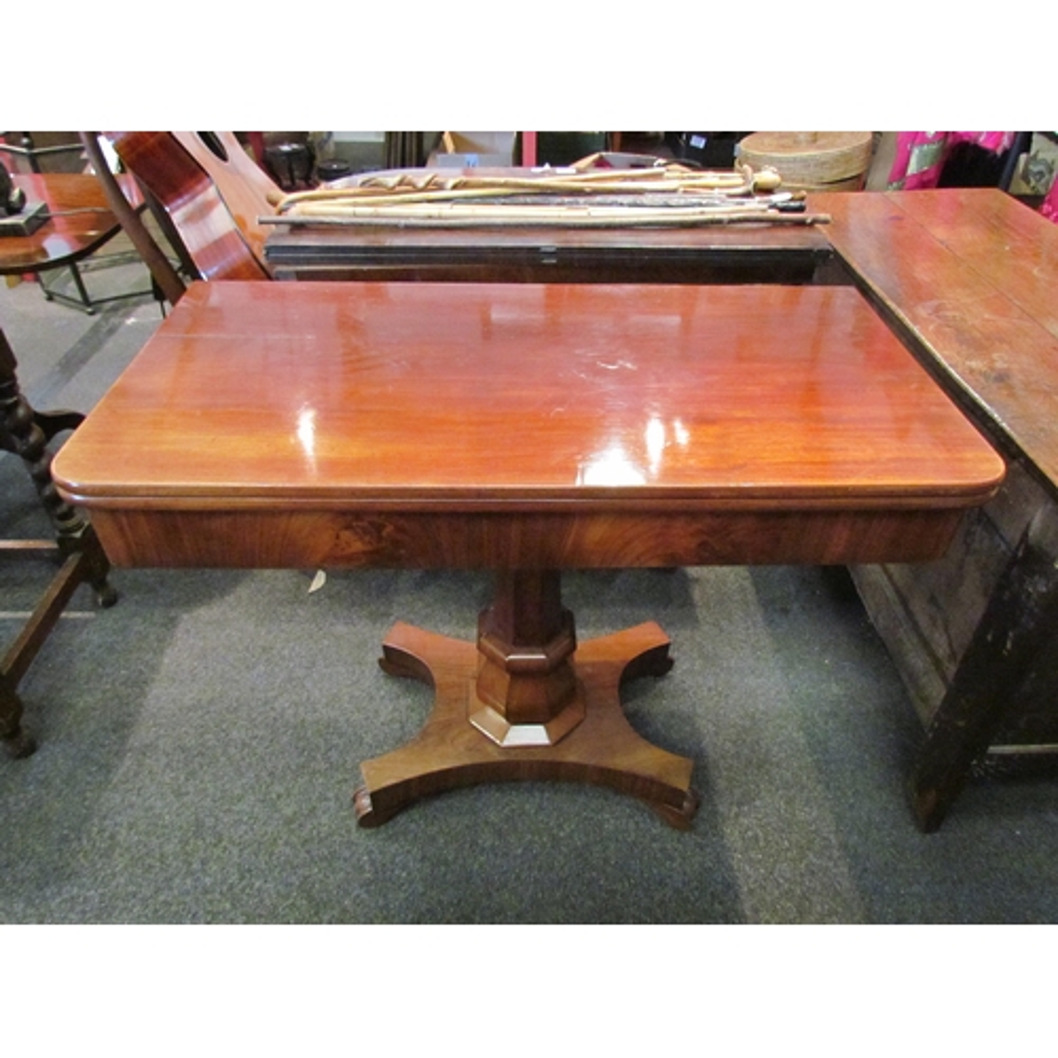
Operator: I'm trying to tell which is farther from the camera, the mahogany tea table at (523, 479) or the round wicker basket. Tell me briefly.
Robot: The more distant is the round wicker basket.
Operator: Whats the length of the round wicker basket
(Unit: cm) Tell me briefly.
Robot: I make the round wicker basket about 27 centimeters.
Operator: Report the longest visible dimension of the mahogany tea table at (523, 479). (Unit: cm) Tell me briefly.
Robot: Looks like 92 centimeters.
